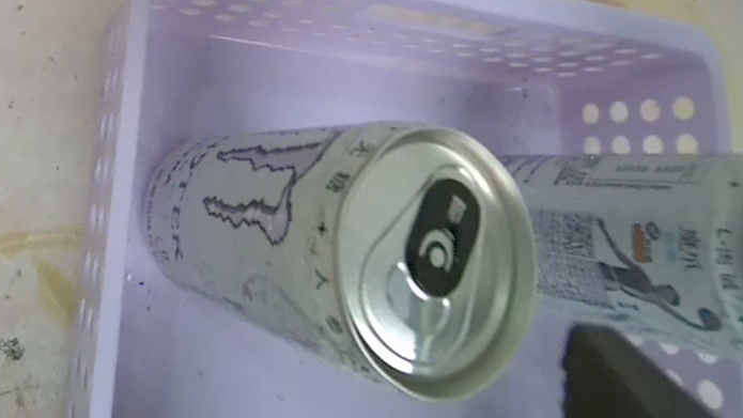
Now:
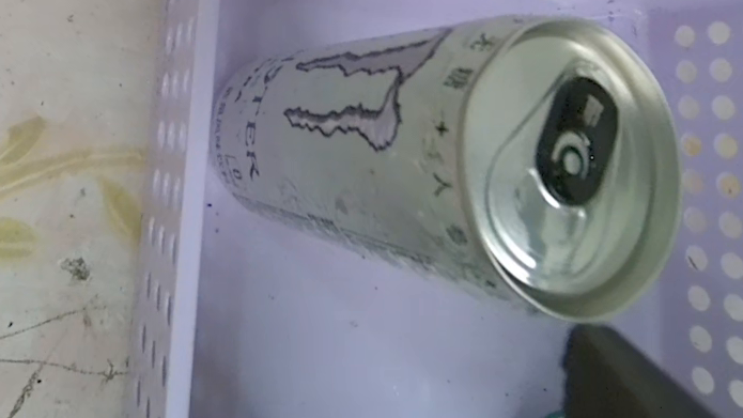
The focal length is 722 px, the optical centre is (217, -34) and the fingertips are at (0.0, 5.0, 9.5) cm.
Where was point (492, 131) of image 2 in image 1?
[366, 230]
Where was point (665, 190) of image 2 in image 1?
[524, 280]
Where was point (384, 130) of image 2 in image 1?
[278, 226]
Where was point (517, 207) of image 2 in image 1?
[388, 299]
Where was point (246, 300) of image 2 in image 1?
[175, 377]
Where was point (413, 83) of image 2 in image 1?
[303, 184]
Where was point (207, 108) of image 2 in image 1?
[129, 198]
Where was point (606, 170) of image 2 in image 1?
[468, 263]
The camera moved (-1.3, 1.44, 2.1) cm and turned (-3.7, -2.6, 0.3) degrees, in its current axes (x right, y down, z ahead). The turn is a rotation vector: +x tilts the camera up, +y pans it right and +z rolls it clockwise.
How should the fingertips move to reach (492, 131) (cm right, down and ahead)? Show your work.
In image 1: (366, 230)
Lens distortion: small
With the camera's turn undone = (366, 230) rotated by (3.7, 2.6, -0.3) degrees = (398, 180)
Shift in x = 398 − 492 = -94 px
Pixels from centre = 398 − 217 = 181 px
Depth = (focal length × move right − pixels from centre × move ahead) ÷ shift = (722 × (-1.3) − 181 × 2.1) ÷ (-94) = (-938.6 − 380.1) ÷ (-94) = -1318.7 ÷ (-94) = 14.0 cm
Right of the camera ≈ 5.3 cm
Down from the camera ≈ 3.0 cm
Offset = (right, down, depth) − fingertips = (5.3, 3.0, 14.0) − (0.0, 5.0, 9.5) = (5.3, -2.0, 4.5) cm
If I closed now, would that point be between the fingertips? no
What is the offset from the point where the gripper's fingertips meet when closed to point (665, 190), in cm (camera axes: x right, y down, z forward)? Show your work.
In image 1: (524, 280)
Lens distortion: small
With the camera's turn undone = (524, 280) rotated by (3.7, 2.6, -0.3) degrees = (557, 230)
Shift in x = 557 − 665 = -108 px
Pixels from centre = 557 − 217 = 340 px
Depth = (focal length × move right − pixels from centre × move ahead) ÷ shift = (722 × (-1.3) − 340 × 2.1) ÷ (-108) = (-938.6 − 714) ÷ (-108) = -1652.6 ÷ (-108) = 15.3 cm
Right of the camera ≈ 9.5 cm
Down from the camera ≈ 4.5 cm
Offset = (right, down, depth) − fingertips = (9.5, 4.5, 15.3) − (0.0, 5.0, 9.5) = (9.5, -0.5, 5.8) cm
If I closed now, would that point be between the fingertips? no
